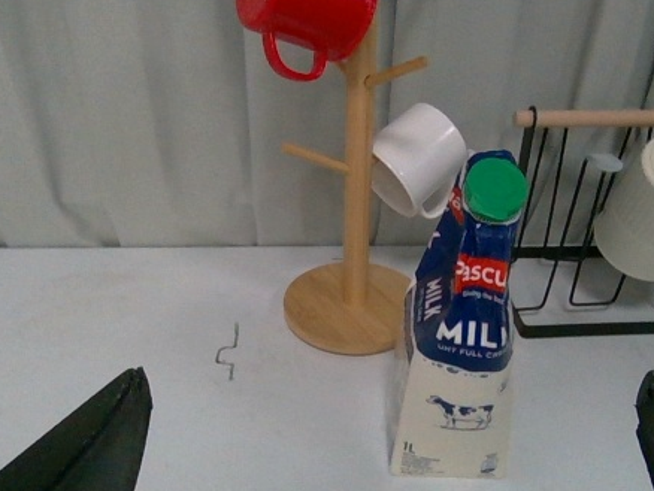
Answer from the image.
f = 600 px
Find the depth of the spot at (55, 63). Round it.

About 51 cm.

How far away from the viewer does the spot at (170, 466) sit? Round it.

About 40 cm.

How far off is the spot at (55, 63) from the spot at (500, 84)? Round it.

About 39 cm.

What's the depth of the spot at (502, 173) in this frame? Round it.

About 29 cm.

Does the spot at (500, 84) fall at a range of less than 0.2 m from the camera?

Nope.

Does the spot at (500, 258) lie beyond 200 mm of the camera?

Yep.

